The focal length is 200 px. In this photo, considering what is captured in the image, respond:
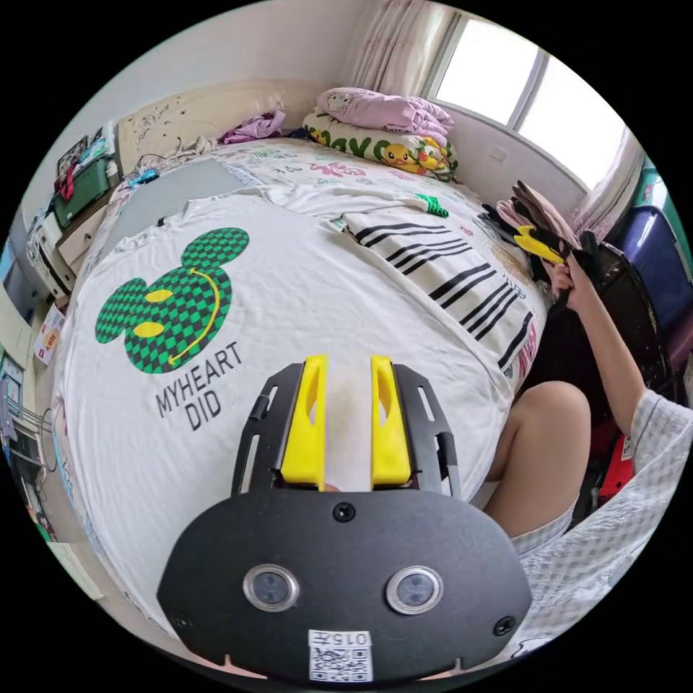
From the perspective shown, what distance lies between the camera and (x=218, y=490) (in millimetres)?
133

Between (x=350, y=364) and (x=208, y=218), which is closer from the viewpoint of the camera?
(x=350, y=364)

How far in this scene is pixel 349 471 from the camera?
0.547 ft

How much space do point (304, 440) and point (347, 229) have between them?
35.0cm

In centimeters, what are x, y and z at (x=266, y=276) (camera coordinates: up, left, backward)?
(10.2, 11.2, -24.5)

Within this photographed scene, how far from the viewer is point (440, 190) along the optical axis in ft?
2.476

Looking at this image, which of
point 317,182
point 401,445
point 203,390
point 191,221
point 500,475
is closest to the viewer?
point 401,445

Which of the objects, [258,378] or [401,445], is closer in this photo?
[401,445]

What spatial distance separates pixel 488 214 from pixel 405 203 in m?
0.429

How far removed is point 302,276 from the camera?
0.851ft

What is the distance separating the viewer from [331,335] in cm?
22.7

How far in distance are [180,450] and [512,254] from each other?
93.9 cm

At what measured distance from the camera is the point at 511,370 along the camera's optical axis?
26.9 centimetres

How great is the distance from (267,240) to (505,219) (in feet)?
2.733

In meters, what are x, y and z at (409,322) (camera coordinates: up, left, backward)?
(0.040, -0.079, -0.257)

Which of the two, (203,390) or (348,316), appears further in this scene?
(348,316)

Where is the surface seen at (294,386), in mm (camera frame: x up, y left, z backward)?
(-16, 27, -95)

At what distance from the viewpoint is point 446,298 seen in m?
0.294

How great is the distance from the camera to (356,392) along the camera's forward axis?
0.202m

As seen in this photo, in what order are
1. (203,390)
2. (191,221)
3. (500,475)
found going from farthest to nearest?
(191,221), (500,475), (203,390)

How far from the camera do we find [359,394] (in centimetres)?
20.2

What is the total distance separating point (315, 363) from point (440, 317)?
8.80 inches
